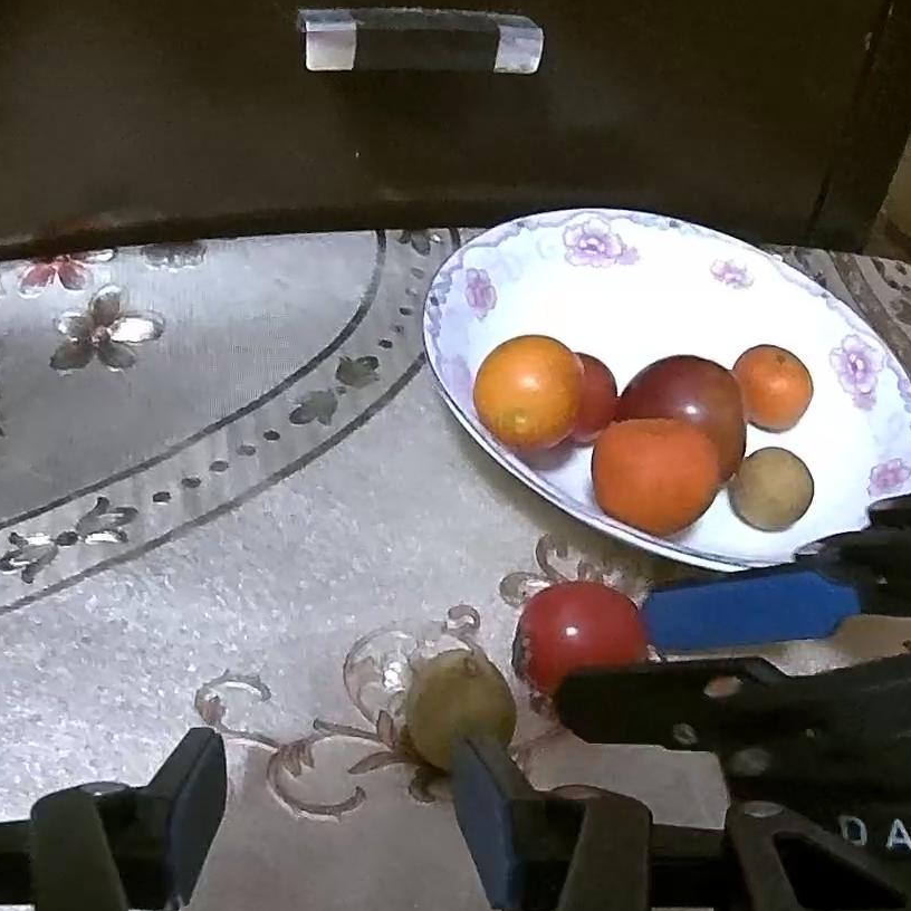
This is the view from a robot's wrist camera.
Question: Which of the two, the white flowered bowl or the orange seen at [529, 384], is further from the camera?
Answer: The white flowered bowl

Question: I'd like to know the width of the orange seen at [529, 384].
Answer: About 2.9 cm

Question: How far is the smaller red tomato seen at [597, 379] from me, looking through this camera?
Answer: About 23.0 cm

